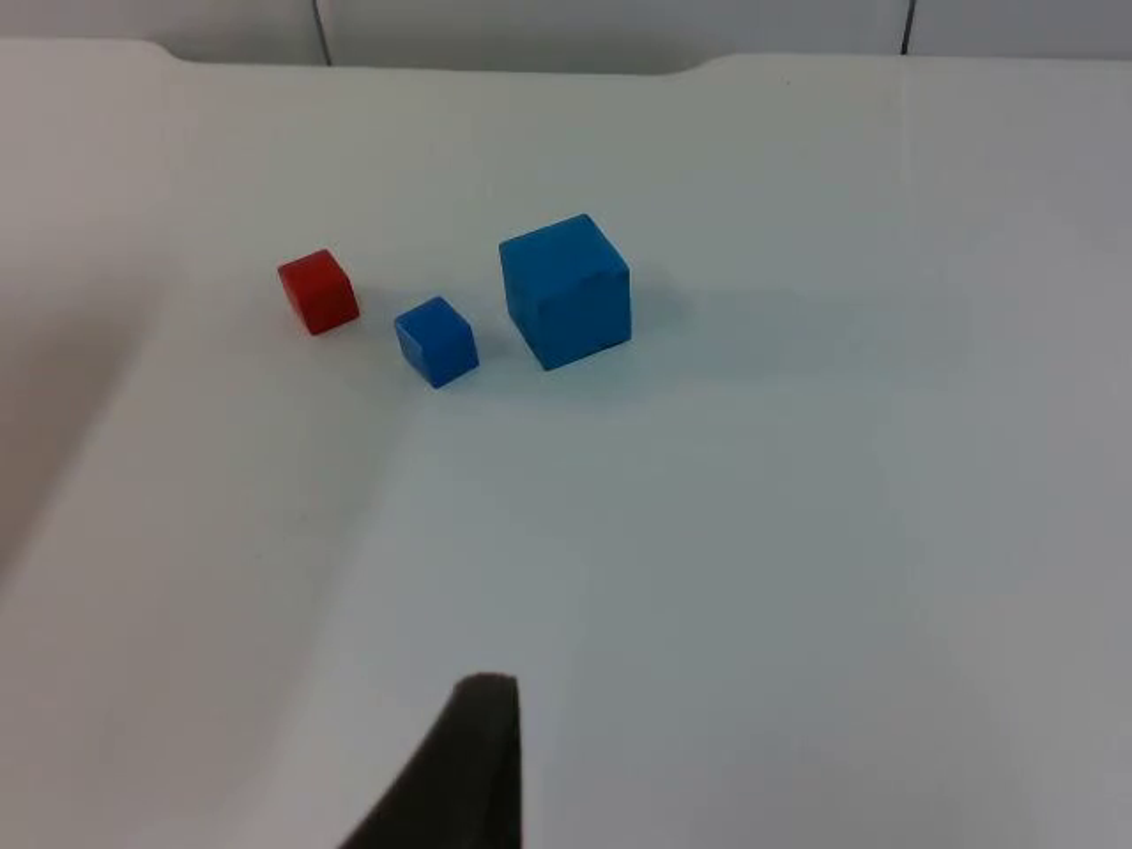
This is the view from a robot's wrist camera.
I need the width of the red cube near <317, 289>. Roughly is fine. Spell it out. Thirty-one millimetres.
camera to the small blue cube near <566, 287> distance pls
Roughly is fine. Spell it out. Five hundred thirteen millimetres.
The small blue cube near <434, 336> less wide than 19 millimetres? No.
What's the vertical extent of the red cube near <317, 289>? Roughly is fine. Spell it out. Twenty-nine millimetres.
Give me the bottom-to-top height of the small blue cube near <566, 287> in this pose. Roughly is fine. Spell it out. Fifty millimetres.
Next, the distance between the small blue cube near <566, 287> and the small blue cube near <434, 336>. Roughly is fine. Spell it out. Seventy millimetres.
